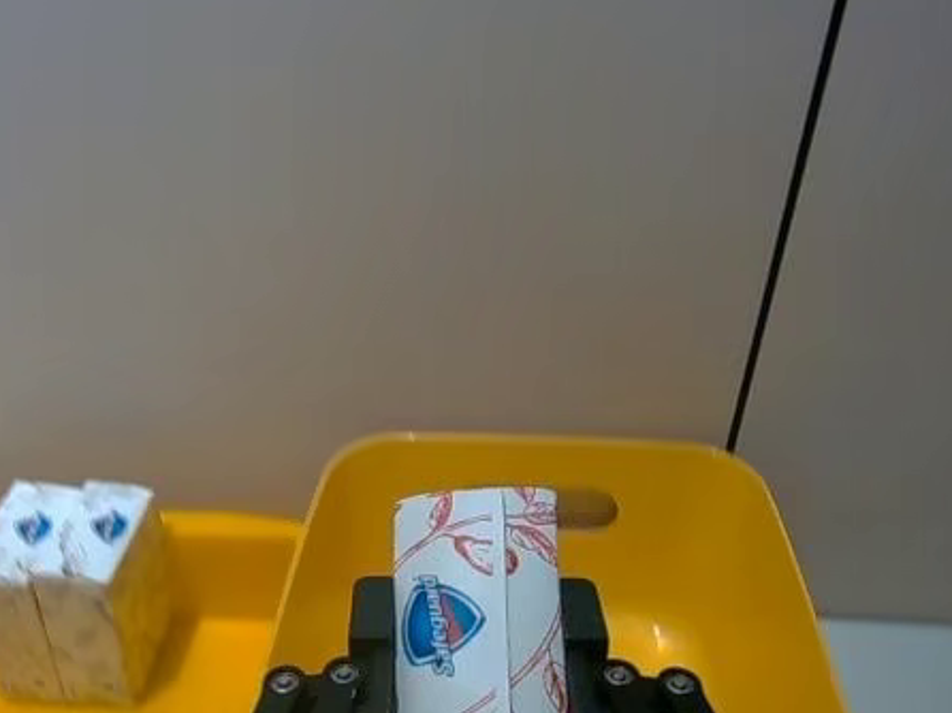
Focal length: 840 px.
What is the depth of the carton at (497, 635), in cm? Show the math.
Physical size ≈ 3.1 cm
Opposite edges: (396, 639), (565, 633)
Size in the image = sqrt((565 - 396)^2 + (639 - 633)^2) = 169 px
Depth = focal length * physical size / size in the image = 840 * 3.1 / 169 = 15.4 cm
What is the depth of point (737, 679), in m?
0.398
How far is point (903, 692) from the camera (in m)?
0.424
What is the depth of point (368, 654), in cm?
15.4
